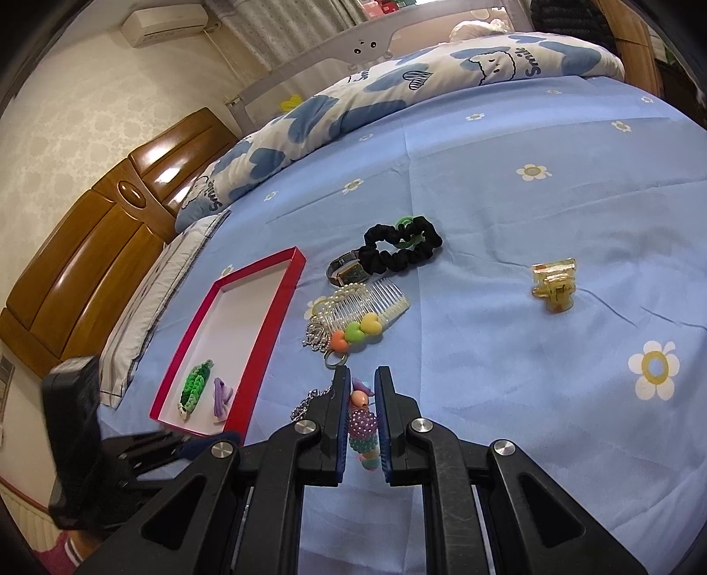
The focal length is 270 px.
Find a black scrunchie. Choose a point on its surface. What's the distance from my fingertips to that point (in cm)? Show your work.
Where the fingertips would meet: pixel (361, 378), depth ~ 12.9 cm
Black scrunchie: pixel (374, 260), depth ~ 28.6 cm
Ahead = object depth - fingertip depth = 28.6 - 12.9 = 15.7 cm
Right of the fingertips ~ 1.5 cm
Down from the fingertips ~ -8.2 cm
Total distance = sqrt(ahead**2 + right**2 + down**2) = sqrt(15.7**2 + 1.5**2 + (-8.2)**2) = 17.8 cm
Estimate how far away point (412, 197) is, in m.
0.366
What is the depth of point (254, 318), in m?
0.365
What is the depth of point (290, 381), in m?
0.258
